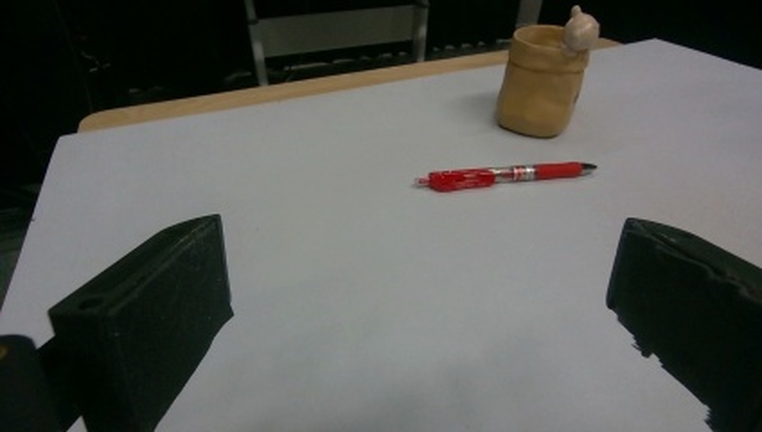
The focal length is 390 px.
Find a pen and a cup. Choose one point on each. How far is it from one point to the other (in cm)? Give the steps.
Pen: at (477, 177), depth ≈ 29.7 cm
Cup: at (541, 87), depth ≈ 33.7 cm
Offset across the image ≈ 10.6 cm
Depth offset = 33.7 − 29.7 = 4.0 cm
Distance = √(offset across the image² + depth offset²) = √(10.6² + 4.0²) = 11.3 cm
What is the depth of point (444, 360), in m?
0.191
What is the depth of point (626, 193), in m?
0.298
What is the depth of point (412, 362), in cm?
19.0
